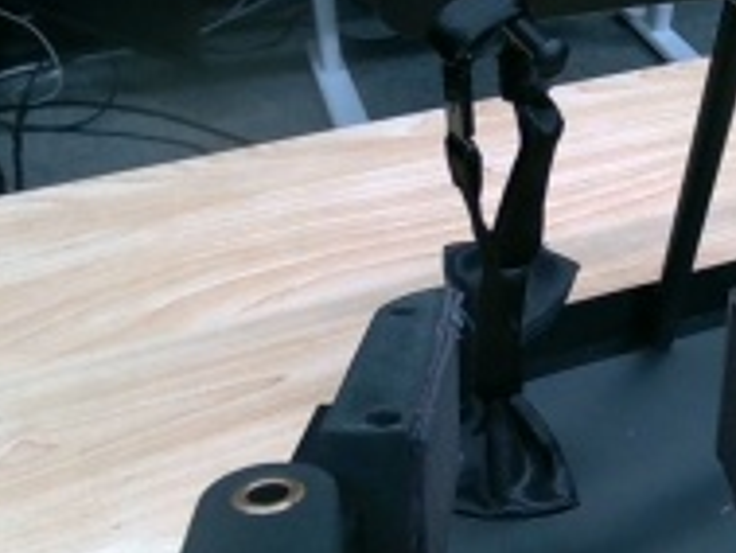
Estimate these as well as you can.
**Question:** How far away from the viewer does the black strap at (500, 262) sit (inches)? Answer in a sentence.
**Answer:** The distance between the lens and the black strap at (500, 262) is 10.1 in.

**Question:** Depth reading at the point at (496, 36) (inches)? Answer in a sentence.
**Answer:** From the lens, the point at (496, 36) is about 7.7 in away.

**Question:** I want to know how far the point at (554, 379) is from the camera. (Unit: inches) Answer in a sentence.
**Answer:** In camera coordinates, the point at (554, 379) has a depth of 13.8 in.

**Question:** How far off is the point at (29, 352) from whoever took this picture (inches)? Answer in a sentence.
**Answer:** The distance between the lens and the point at (29, 352) is 15.5 in.

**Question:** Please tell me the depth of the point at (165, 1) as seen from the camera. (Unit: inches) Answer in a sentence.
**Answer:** The estimated depth of the point at (165, 1) from the camera is 61.4 in.

